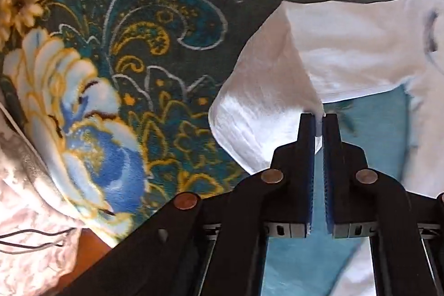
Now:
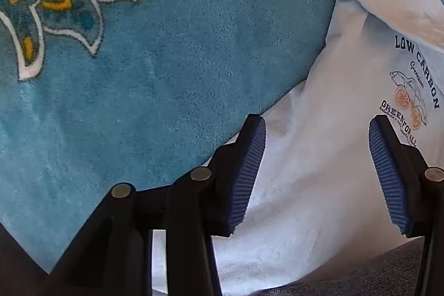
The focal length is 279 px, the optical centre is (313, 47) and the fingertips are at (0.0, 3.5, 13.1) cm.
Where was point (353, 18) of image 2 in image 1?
[425, 118]
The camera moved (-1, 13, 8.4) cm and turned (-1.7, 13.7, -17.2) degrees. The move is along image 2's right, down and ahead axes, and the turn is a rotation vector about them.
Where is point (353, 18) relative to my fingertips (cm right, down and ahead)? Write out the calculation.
Match in image 1: (425, 118)
Lens distortion: too large to triangulate
Depth by eye ≈ 24.3 cm
Right of the camera = (x - centre x) × depth / focal length = (353 - 313) × 24.3 / 279 = 3.5 cm
Down from the camera = (y - centre y) × depth / focal length = (18 - 47) × 24.3 / 279 = -2.5 cm
From the fingertips = (right, down, depth) - fingertips = (3.5, -2.5, 24.3) - (0.0, 3.5, 13.1) = (3.5, -6.0, 11.2) cm
Between the fingers? no
